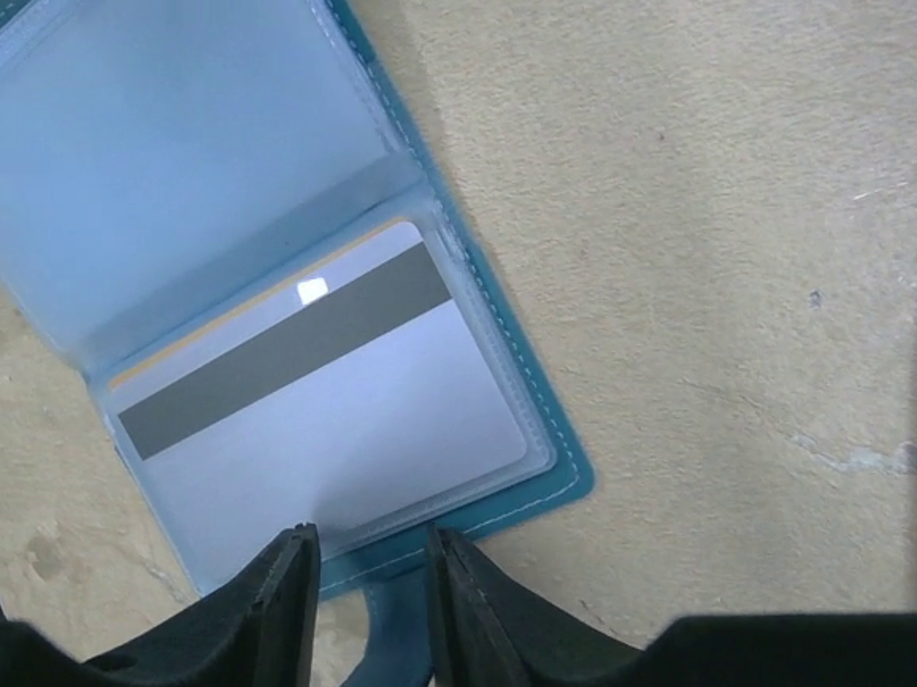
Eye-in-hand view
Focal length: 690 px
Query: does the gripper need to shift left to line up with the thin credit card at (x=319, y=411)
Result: Yes
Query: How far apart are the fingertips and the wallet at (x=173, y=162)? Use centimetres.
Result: approx 9.0 centimetres
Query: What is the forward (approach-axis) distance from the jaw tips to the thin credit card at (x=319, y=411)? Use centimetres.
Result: Still 2.5 centimetres.
